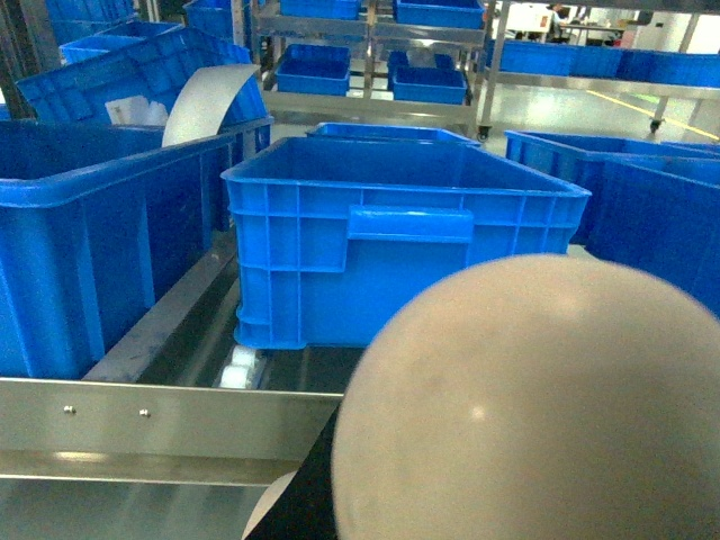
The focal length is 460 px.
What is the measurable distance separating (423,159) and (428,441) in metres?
0.745

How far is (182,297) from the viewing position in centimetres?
48.7

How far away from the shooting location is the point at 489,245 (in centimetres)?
40.0

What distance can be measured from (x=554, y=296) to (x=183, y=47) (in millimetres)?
948

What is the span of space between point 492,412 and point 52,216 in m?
0.354

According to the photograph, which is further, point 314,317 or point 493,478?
point 314,317

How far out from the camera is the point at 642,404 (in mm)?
62

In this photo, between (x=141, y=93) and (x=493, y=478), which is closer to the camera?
(x=493, y=478)

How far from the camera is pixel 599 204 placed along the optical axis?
2.586 feet

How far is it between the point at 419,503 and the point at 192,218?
59.4 centimetres

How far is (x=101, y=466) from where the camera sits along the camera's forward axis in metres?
0.365

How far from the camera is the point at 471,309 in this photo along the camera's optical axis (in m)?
0.076

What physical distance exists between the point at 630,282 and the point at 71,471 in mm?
439

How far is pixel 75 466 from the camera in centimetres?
36.2

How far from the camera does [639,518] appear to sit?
58mm

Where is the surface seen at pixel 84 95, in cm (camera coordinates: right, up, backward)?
(-50.4, 33.0, -78.7)

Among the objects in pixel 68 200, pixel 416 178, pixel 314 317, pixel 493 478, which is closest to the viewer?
pixel 493 478

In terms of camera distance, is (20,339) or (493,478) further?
(20,339)

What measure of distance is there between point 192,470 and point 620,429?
1.253 ft

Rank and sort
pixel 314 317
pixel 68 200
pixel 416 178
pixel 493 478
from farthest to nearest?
pixel 416 178 > pixel 314 317 > pixel 68 200 > pixel 493 478

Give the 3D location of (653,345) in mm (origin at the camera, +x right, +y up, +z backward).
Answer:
(41, -9, -66)

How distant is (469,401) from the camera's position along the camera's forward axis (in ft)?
0.217

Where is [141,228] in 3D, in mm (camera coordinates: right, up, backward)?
(-225, 52, -440)
